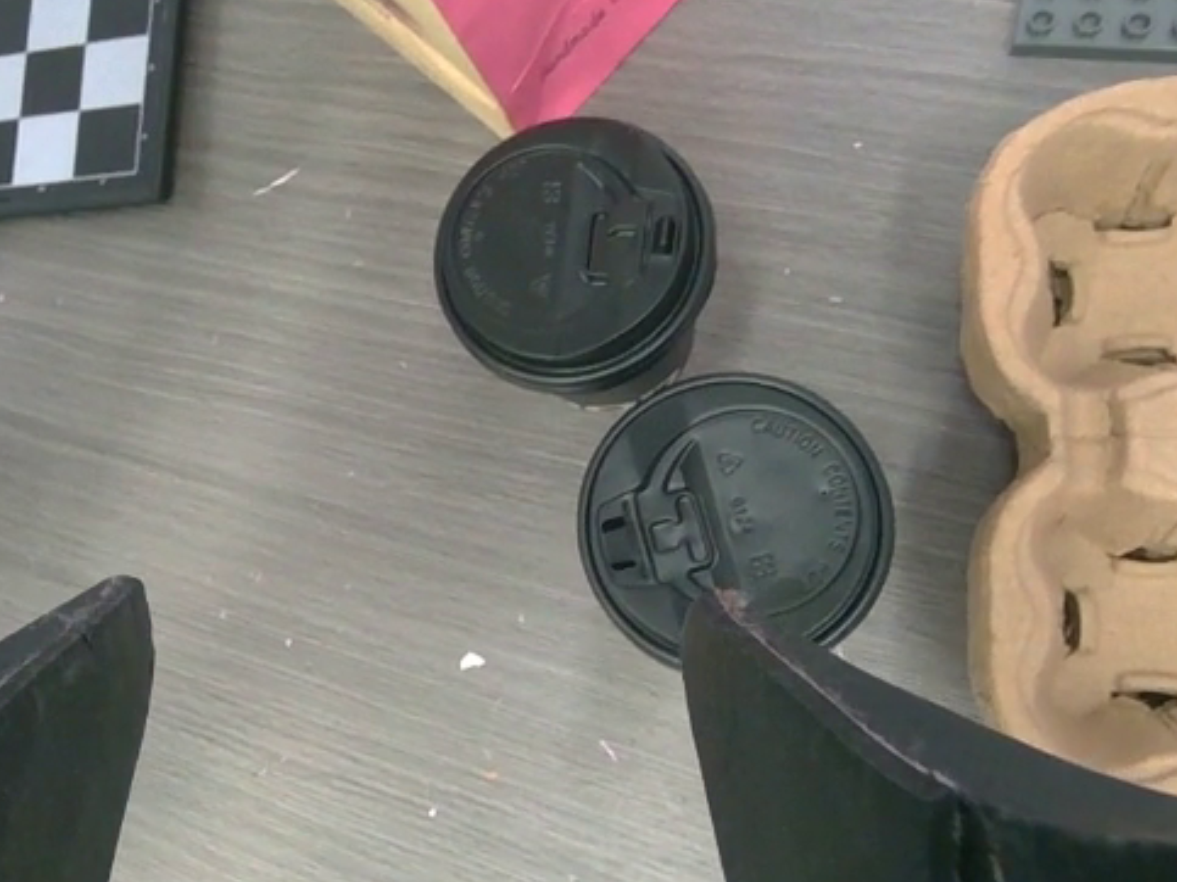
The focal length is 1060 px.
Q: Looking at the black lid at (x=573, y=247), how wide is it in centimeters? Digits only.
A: 8.5
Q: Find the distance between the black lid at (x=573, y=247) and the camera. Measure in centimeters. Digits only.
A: 32.8
